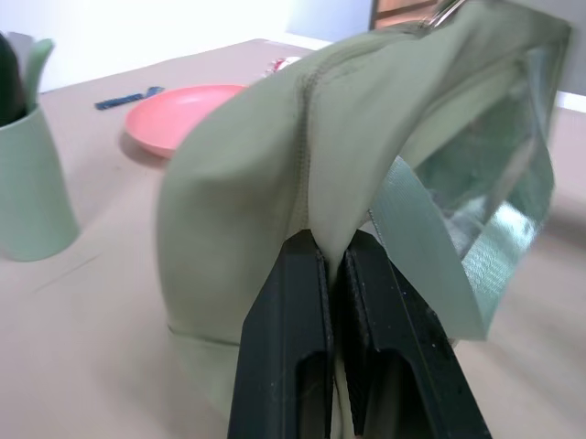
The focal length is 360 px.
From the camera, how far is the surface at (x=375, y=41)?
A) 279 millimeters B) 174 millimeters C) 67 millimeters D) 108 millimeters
D
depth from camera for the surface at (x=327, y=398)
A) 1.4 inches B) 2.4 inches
B
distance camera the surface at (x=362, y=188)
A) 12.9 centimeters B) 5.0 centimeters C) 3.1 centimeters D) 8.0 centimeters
D
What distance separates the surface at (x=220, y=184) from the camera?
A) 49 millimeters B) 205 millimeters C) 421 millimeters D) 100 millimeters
D
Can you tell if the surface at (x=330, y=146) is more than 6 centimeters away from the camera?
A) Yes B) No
A
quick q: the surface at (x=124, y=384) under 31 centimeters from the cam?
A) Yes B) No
A
